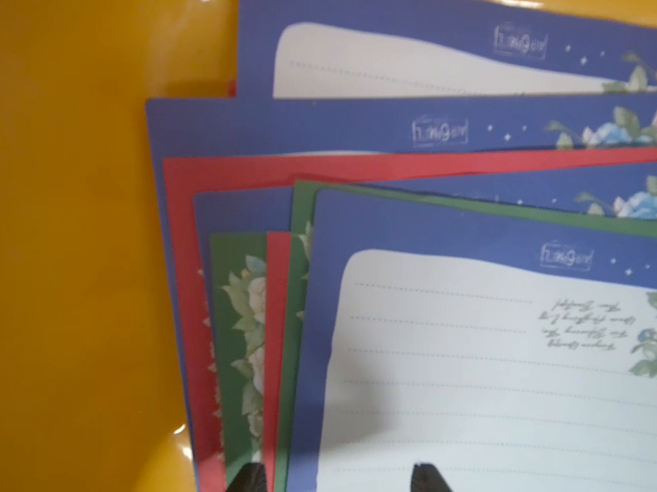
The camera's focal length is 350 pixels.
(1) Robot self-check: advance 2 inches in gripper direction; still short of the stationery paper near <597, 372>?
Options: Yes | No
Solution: No
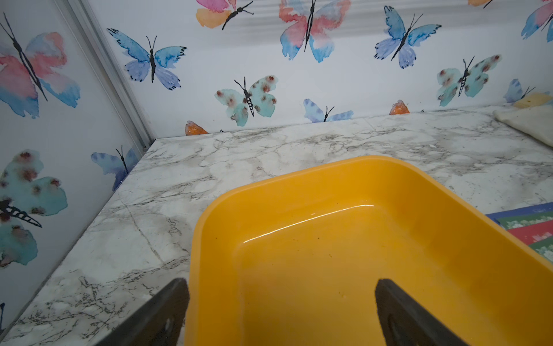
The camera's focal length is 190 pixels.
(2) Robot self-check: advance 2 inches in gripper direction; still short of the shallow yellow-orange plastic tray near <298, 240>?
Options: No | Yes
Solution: Yes
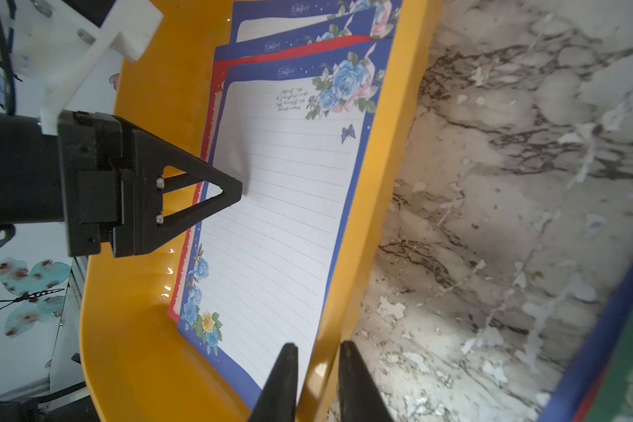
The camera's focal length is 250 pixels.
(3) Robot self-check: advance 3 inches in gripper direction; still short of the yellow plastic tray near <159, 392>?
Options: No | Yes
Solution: No
